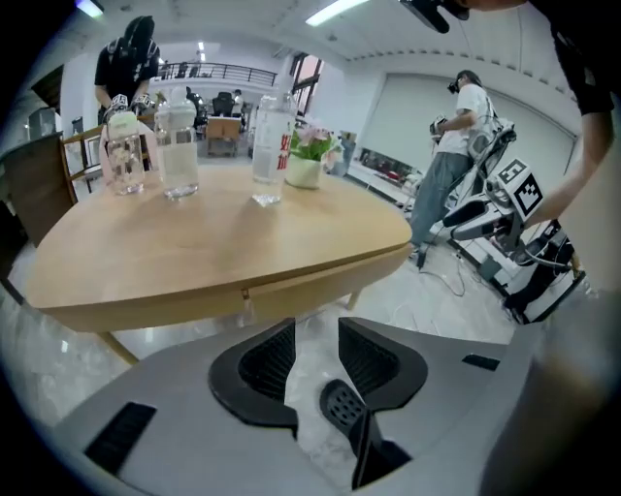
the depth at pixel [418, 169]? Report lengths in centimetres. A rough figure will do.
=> 209 centimetres
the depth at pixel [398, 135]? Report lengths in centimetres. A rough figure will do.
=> 212 centimetres
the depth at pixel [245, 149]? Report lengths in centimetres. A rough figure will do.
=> 268 centimetres
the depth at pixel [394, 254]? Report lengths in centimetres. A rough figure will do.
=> 27 centimetres
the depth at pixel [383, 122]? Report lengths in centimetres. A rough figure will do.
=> 221 centimetres
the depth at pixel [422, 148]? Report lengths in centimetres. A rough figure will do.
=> 191 centimetres
